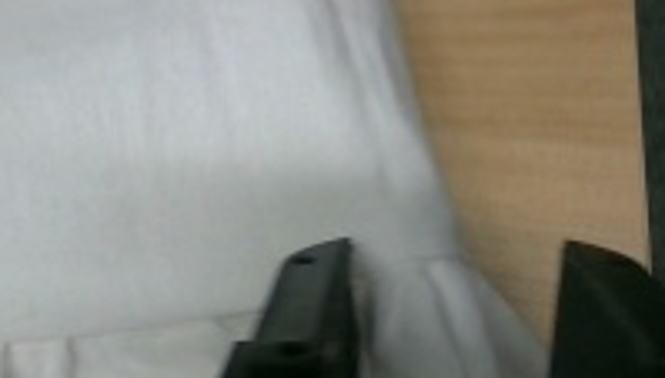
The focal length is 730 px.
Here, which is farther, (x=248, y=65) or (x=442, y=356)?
(x=248, y=65)

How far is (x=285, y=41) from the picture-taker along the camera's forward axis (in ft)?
0.503

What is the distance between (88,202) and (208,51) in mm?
41

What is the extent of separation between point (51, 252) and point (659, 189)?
769mm

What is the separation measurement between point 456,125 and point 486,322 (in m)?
0.052

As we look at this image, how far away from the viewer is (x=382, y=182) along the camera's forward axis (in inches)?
5.12

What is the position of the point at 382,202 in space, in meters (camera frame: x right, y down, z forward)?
(0.009, 0.003, 0.127)

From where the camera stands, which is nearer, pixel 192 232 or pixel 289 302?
pixel 289 302

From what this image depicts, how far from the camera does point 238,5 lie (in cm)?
16.3

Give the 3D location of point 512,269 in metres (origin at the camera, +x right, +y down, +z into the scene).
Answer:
(0.031, 0.014, 0.122)

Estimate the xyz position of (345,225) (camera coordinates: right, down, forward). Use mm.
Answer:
(3, 7, 126)

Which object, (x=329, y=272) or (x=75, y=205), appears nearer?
(x=329, y=272)

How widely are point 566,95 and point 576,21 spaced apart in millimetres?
20

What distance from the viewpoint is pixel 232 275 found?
0.411 ft

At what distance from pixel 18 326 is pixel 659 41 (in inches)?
35.53

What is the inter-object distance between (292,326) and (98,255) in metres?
0.062

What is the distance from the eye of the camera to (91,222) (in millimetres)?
135

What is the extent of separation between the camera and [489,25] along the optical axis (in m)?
0.161

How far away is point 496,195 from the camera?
139 mm

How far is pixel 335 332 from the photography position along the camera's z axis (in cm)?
8.2

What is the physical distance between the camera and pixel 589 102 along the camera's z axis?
5.81 inches
